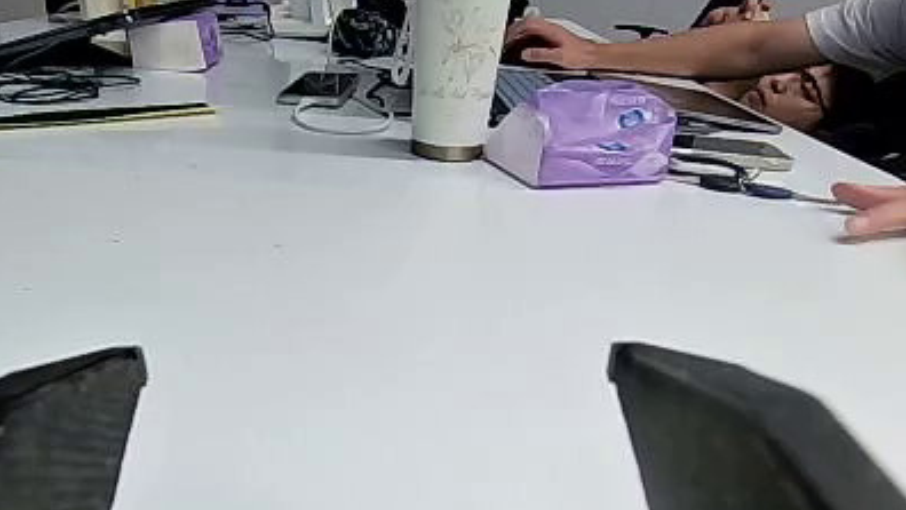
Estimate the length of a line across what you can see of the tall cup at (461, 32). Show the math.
True size ≈ 7.0 cm
Opposite edges: (412, 30), (501, 35)
Apparent size = √((501 - 412)² + (35 - 30)²) = 89 px
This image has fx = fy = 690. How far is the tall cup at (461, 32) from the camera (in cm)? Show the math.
Distance = focal length × true size / apparent size = 690 × 7.0 / 89 = 54.3 cm
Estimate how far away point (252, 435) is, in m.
0.246
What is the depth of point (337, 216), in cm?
44.7
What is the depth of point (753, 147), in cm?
65.7
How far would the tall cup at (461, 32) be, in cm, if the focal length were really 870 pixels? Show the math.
Distance = focal length × true size / apparent size = 870 × 7.0 / 89 = 68.4 cm
